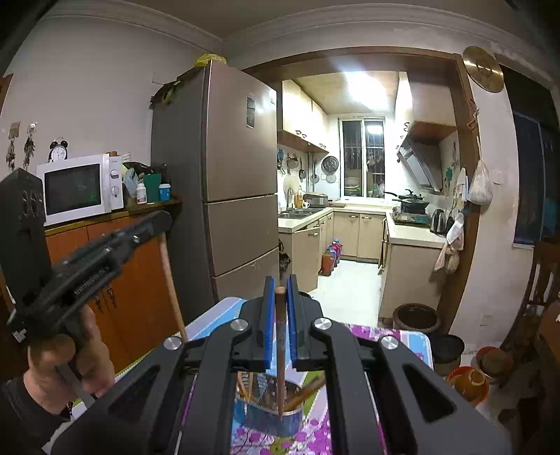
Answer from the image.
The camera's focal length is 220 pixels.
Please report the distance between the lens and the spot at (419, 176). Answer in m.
The depth is 2.063 meters.
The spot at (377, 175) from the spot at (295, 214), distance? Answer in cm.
I'd say 175.0 centimeters.
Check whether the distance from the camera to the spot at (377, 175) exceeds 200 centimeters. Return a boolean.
true
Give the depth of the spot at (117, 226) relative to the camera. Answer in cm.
The spot at (117, 226) sits about 72.5 centimeters away.
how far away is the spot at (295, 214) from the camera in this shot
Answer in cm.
Its depth is about 248.1 centimeters.
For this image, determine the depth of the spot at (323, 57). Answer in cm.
The spot at (323, 57) sits about 109.5 centimeters away.
